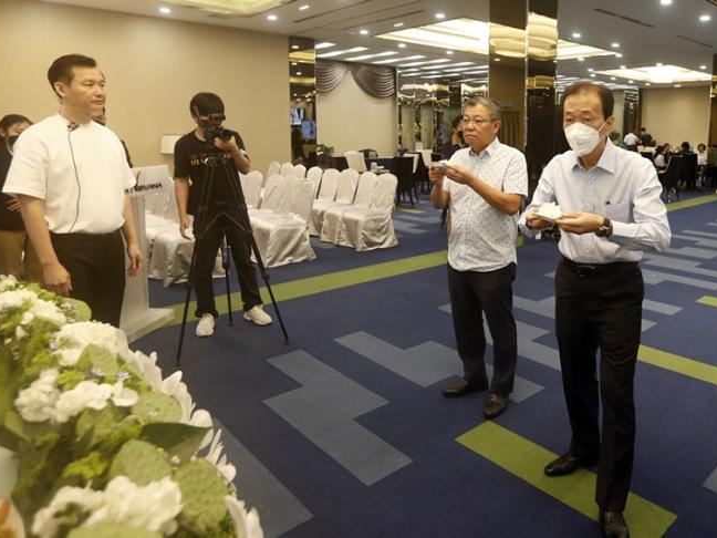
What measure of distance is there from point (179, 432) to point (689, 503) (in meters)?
2.21

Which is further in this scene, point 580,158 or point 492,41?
point 492,41

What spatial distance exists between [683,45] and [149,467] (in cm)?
1609

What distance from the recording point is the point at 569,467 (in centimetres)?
241

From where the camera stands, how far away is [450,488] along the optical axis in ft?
7.69

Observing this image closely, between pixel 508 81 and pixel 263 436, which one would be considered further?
pixel 508 81

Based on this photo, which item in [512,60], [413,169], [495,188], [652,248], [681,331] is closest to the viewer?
[652,248]

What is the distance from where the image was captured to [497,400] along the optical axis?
295cm

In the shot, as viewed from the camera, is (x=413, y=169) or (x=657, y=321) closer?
(x=657, y=321)

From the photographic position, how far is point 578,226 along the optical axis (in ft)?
5.94

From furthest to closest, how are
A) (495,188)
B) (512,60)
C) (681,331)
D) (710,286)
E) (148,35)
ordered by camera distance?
(148,35)
(512,60)
(710,286)
(681,331)
(495,188)

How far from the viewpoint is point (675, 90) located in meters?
22.9

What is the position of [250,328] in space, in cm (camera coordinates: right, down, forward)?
(-84, 46, 434)

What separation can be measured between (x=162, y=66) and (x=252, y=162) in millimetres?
2439

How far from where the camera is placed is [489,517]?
85.1 inches

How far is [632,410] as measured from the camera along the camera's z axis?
6.42 ft

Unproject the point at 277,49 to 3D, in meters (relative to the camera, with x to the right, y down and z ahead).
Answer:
(-1.65, -4.46, 11.30)

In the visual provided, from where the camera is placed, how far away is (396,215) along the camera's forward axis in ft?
33.6

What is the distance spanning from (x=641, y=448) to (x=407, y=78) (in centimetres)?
1648

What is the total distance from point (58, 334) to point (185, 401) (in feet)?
1.19

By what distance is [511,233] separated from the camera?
281cm

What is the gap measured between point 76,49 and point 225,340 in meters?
6.99

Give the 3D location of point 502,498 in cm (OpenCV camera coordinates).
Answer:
(59, 93, 227)
